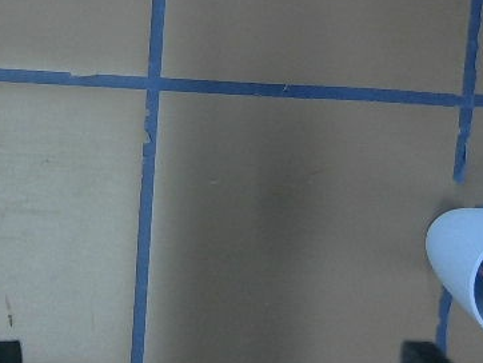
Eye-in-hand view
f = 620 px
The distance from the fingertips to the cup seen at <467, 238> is 12.6 in.
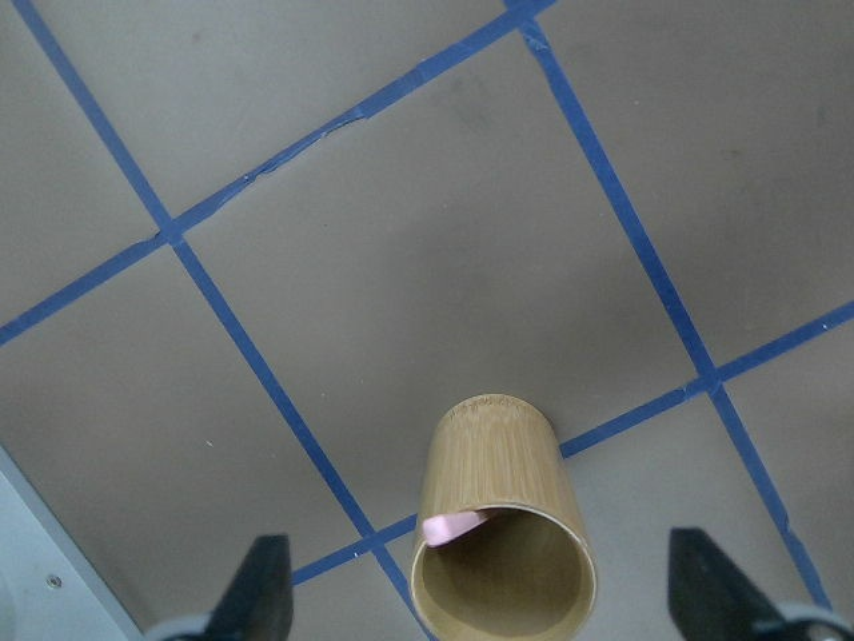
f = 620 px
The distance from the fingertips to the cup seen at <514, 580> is 7.2 in.
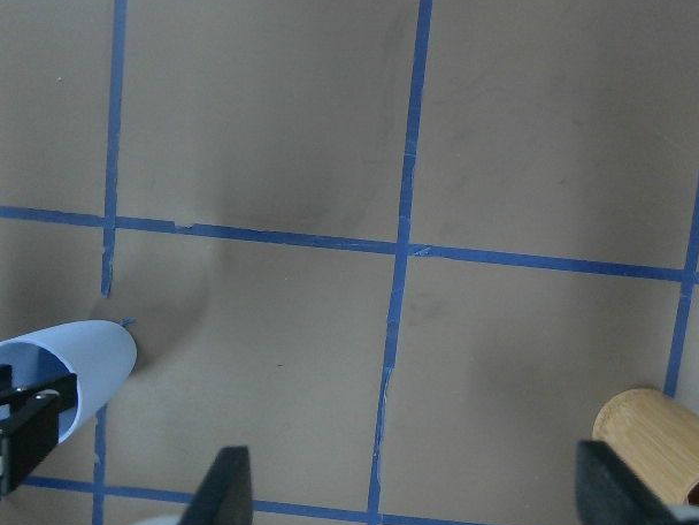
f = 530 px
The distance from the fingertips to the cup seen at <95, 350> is 12.3 in.
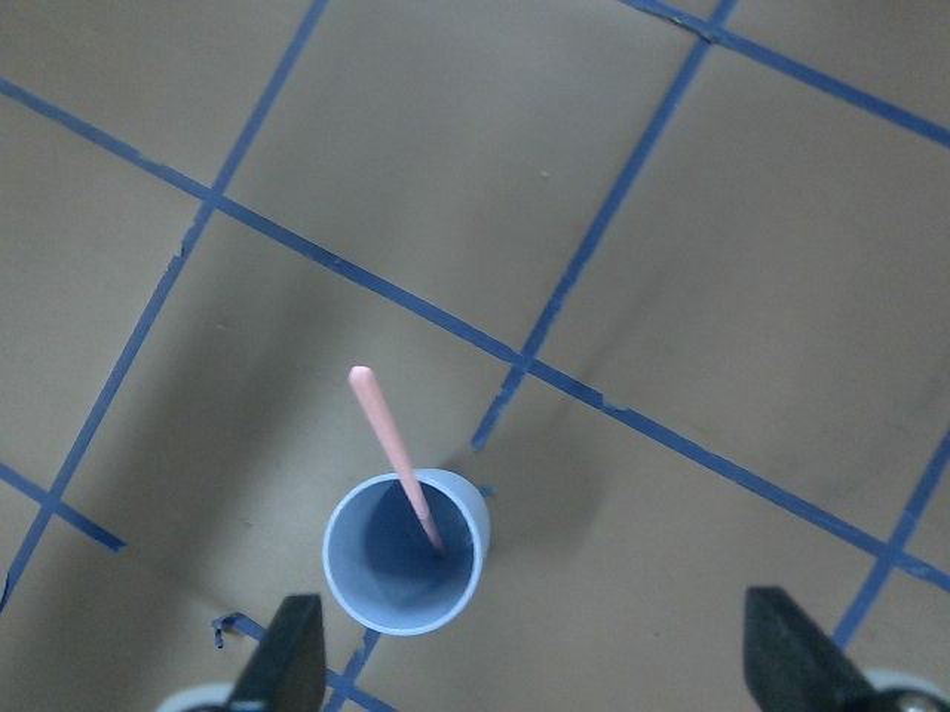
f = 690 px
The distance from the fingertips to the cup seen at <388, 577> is 9.7 in.
